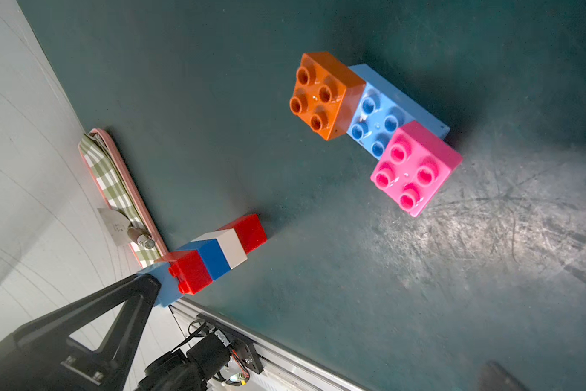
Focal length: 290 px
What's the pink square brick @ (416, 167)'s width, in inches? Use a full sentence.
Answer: The physical width of the pink square brick @ (416, 167) comes out to 1.2 inches.
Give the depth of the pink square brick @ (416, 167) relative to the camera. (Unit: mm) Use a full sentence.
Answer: The estimated depth of the pink square brick @ (416, 167) from the camera is 139 millimetres.
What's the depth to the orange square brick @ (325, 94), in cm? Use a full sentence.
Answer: The z-distance from the camera to the orange square brick @ (325, 94) is 15.5 centimetres.
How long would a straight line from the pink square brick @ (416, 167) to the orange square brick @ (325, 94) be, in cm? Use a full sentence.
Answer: The 3D distance between the pink square brick @ (416, 167) and the orange square brick @ (325, 94) comes to 6.1 centimetres.
